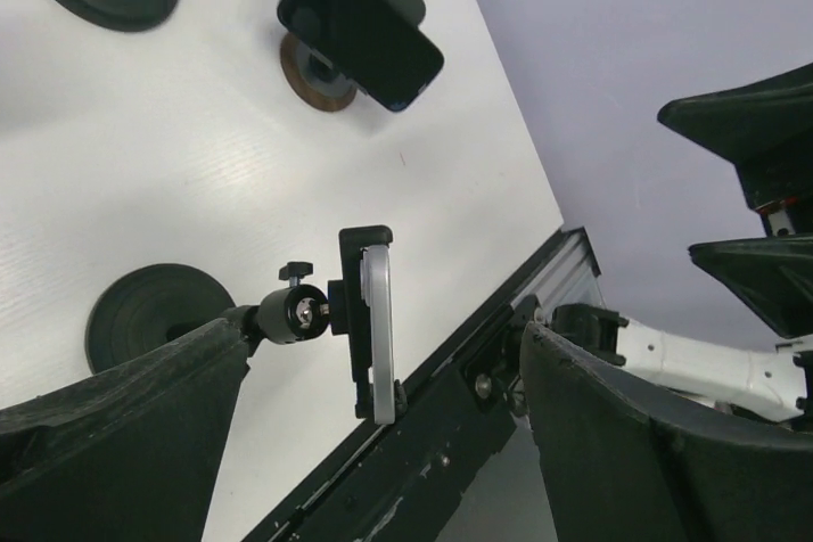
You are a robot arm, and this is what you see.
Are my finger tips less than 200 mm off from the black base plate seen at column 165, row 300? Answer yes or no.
No

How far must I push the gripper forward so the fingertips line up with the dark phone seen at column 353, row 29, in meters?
Around 0.363 m forward.

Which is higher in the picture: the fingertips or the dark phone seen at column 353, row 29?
In the picture, the dark phone seen at column 353, row 29 appears higher than the fingertips.

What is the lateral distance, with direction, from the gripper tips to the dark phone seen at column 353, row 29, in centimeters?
Something like 3.6 cm left.

